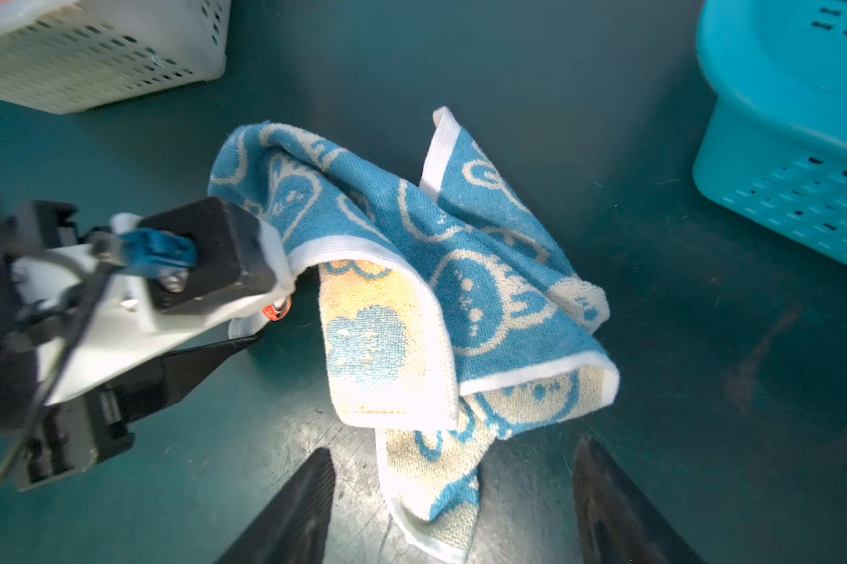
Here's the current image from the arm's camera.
**In the image, should the white basket at pixel x=50, y=54 move up or down to reach the teal basket at pixel x=806, y=177?**
Down

**Would the teal basket at pixel x=806, y=177 have to move left to line up with the gripper? True or false?**
True

**The towel at pixel x=461, y=315 is fixed in place; which horizontal direction should the teal basket at pixel x=806, y=177 be shifted to reach it?**
Left

**Which way, closer to the camera or farther from it, must the white basket at pixel x=50, y=54 be carried to arrive at the teal basket at pixel x=806, y=177?**
Closer

**Up or down in the image: which way must the teal basket at pixel x=806, y=177 move to reach the towel at pixel x=461, y=315?**
Down

**Seen from the wrist camera, is moving the white basket at pixel x=50, y=54 toward the teal basket at pixel x=806, y=177 a move to the right or to the left?**
Right

**Moving forward 4 centimetres, would the gripper's fingertips go farther than the towel at pixel x=461, y=315? True or false?**
False

